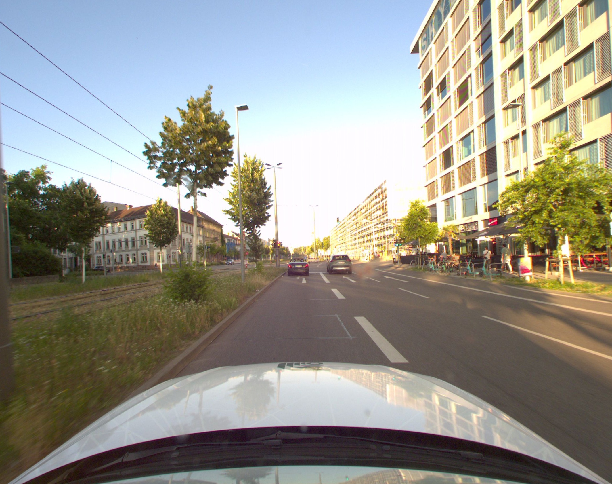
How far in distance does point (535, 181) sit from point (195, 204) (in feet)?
40.6

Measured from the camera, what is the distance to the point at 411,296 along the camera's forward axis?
10.3 meters

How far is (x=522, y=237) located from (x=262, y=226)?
13.8 meters

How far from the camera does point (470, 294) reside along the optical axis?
1050 centimetres

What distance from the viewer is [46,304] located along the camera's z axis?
31.9ft

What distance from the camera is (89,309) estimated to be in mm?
5917

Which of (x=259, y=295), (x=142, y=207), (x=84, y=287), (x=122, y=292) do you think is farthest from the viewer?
(x=142, y=207)

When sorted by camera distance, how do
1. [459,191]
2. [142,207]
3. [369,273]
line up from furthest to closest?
[142,207] > [459,191] > [369,273]

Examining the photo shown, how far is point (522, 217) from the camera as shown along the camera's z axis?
44.2 ft

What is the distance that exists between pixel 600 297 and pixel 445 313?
6.70 m

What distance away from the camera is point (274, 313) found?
7.41m

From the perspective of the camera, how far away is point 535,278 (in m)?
14.5

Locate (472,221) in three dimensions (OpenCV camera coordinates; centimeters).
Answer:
(1880, -224, 3250)

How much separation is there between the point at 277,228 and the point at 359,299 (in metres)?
24.8

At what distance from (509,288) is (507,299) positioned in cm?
385

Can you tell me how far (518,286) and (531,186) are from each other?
4424 mm

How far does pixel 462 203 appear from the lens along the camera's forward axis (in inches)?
1388

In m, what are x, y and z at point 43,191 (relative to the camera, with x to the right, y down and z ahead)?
(-45.19, -8.54, 46.66)

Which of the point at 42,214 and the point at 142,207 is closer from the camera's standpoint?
the point at 42,214

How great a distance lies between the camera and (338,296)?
10.6 m

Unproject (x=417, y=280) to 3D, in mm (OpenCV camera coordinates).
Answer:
(6610, 2286, 16800)

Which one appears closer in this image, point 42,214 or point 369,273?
point 369,273

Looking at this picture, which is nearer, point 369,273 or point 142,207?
point 369,273
